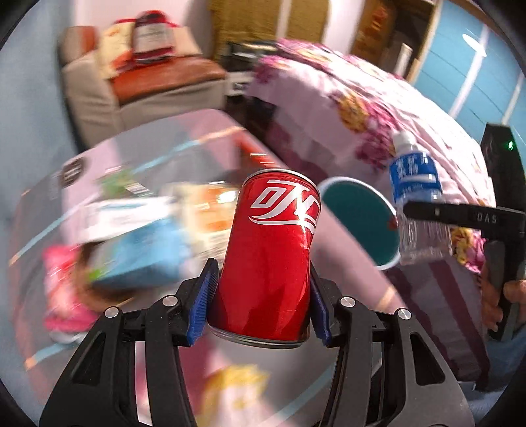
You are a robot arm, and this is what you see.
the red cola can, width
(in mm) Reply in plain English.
Probably around 43mm.
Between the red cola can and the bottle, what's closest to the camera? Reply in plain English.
It looks like the red cola can is nearer.
